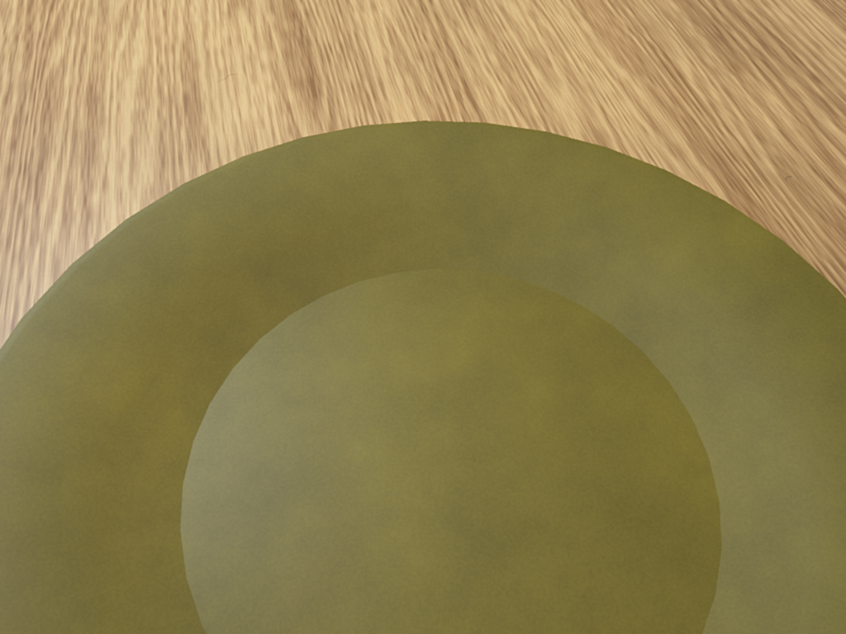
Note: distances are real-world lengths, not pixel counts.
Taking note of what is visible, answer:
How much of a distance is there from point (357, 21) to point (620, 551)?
27.6 cm

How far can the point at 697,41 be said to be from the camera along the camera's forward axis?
33.8 centimetres

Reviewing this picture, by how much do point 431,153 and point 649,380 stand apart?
112mm

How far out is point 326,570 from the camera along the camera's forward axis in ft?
0.59

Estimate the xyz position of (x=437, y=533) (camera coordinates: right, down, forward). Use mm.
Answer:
(4, 59, 187)

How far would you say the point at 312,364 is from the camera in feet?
0.72

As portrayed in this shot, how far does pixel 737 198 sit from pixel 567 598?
0.18 m

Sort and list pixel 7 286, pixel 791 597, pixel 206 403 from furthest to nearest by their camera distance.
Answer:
pixel 7 286
pixel 206 403
pixel 791 597

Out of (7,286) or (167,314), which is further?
(7,286)

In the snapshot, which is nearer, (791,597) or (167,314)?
(791,597)

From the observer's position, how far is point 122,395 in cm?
20.2

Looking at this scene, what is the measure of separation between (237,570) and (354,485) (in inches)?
1.48

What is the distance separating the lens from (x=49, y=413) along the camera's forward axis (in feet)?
0.63

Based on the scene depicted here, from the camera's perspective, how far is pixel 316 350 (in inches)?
8.73

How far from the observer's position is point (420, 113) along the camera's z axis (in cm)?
30.1

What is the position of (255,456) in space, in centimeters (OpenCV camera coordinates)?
(-4.9, 4.0, 20.0)

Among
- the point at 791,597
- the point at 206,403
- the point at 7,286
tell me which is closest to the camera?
the point at 791,597

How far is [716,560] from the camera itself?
7.27 inches

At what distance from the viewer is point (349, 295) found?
23.5cm

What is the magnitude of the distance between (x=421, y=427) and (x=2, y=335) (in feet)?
0.47

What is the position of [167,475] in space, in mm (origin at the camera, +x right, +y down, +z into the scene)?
(-72, 45, 194)

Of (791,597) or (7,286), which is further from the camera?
(7,286)

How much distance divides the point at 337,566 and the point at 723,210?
170mm
